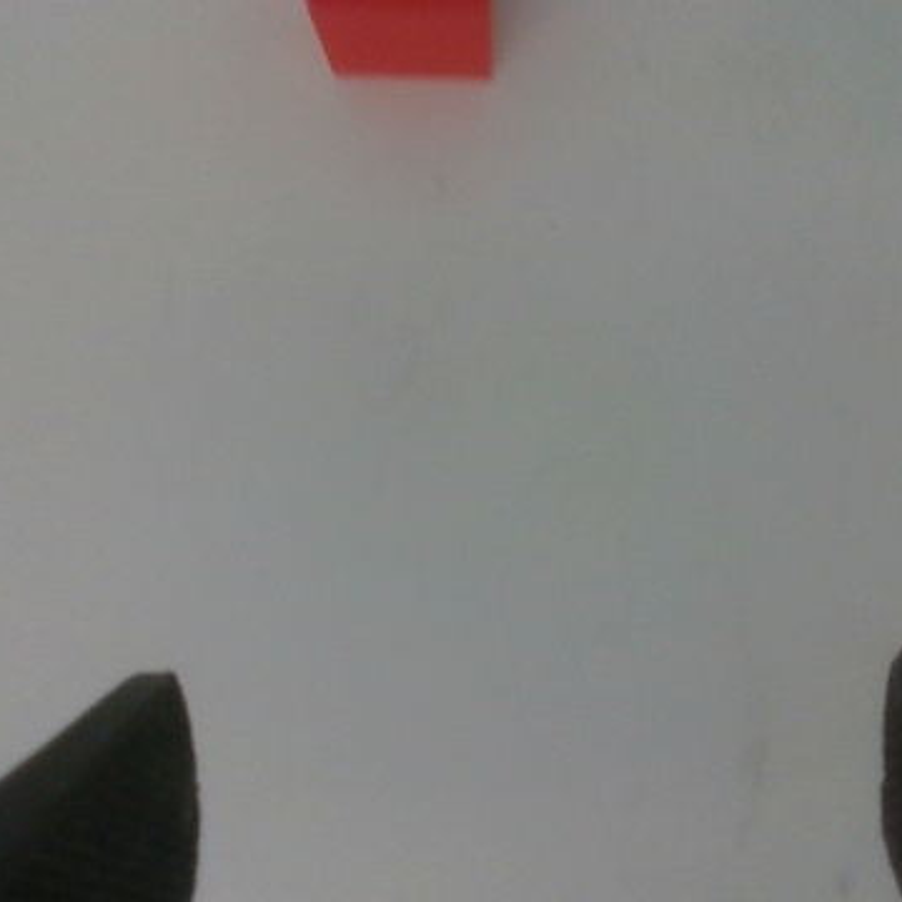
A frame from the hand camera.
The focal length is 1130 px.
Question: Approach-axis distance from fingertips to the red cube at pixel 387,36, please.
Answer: 246 millimetres forward.

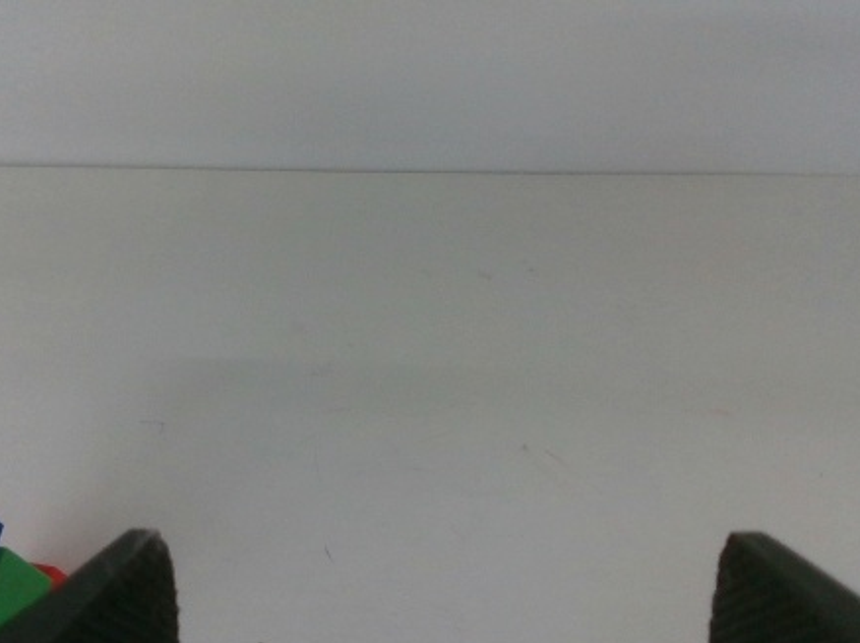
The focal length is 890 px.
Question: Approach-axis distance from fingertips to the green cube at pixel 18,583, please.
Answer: 261 millimetres forward.

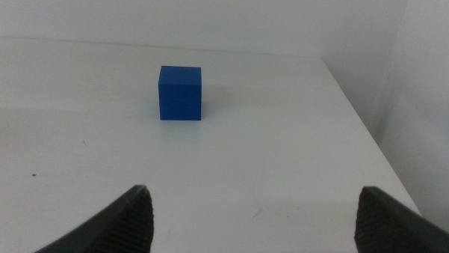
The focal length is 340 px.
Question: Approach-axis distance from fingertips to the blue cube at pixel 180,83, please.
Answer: 296 millimetres forward.

